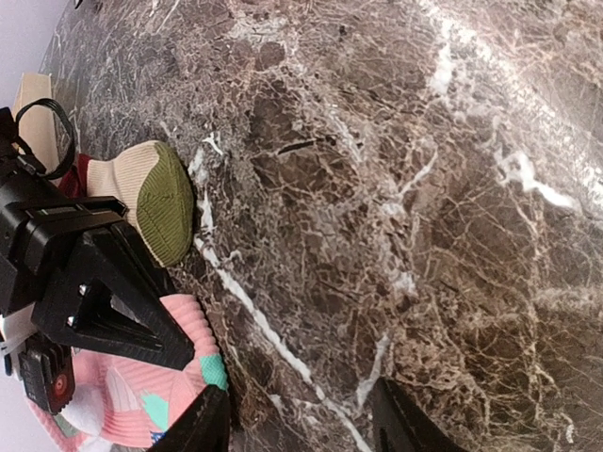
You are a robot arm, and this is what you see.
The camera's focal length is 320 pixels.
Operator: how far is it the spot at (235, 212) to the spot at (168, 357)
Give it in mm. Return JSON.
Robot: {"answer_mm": 80}
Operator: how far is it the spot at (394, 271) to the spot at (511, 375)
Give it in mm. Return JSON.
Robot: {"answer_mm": 55}
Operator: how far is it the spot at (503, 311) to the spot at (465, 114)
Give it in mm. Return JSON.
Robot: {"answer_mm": 64}
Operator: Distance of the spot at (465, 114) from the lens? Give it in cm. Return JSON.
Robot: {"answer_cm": 9.0}
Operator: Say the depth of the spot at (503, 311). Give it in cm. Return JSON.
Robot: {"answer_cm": 8.5}
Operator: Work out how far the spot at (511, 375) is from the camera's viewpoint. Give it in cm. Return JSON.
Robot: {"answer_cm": 8.1}
